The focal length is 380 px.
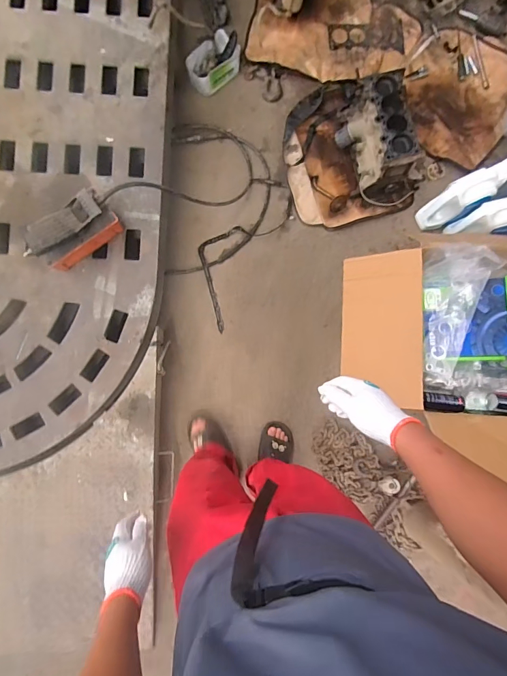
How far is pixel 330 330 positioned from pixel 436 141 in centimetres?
90.4

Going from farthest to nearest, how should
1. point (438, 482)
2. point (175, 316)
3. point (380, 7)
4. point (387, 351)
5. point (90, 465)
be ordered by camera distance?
1. point (380, 7)
2. point (175, 316)
3. point (90, 465)
4. point (387, 351)
5. point (438, 482)

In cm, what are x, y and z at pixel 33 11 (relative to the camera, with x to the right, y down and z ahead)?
(-72.8, -107.9, 125.8)

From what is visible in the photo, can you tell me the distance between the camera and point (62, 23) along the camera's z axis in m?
1.263

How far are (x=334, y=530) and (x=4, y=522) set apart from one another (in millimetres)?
1190

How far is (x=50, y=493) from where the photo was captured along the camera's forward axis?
1.238m

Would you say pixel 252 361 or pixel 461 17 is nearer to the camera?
pixel 252 361

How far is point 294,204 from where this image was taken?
1492mm

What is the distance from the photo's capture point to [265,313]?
1.451 metres

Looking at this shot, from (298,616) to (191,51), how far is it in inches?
70.81

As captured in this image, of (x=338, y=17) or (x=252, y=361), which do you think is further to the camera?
(x=338, y=17)

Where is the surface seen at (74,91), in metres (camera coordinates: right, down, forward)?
(-0.599, -0.825, 1.275)

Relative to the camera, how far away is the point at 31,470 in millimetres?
1231

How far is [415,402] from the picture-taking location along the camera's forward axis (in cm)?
109.0

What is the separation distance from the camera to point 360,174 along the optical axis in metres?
1.466

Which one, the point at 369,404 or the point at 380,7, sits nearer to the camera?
the point at 369,404

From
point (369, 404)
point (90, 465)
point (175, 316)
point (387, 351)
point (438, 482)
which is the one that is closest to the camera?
point (438, 482)

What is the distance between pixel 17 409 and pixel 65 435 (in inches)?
6.92

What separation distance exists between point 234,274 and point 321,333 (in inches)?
15.80

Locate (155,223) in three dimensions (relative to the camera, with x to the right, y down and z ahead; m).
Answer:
(-0.331, -0.384, 1.281)

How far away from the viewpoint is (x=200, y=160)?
58.58 inches

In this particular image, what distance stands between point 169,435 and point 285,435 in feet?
1.394

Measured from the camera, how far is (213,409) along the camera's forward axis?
139.3cm
